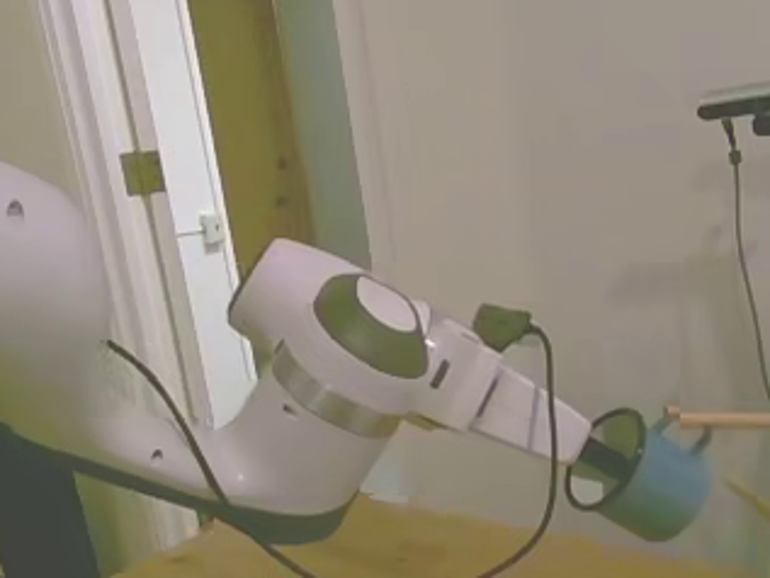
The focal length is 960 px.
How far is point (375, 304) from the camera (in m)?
0.620
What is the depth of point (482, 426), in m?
0.668
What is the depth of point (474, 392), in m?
0.660
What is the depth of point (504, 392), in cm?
66.7
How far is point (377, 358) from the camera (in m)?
0.587
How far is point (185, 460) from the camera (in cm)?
59.0
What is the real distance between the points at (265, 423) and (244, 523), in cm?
6.8
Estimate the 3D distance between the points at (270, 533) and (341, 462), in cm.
6.8
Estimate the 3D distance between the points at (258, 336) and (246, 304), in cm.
2.8
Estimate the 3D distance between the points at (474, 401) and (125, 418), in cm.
23.0
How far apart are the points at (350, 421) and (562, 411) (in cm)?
15.8
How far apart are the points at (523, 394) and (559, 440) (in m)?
0.042
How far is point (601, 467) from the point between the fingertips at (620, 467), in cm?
2.7
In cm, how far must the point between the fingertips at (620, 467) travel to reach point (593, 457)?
3.7
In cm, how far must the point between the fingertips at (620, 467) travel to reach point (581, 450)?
5.2
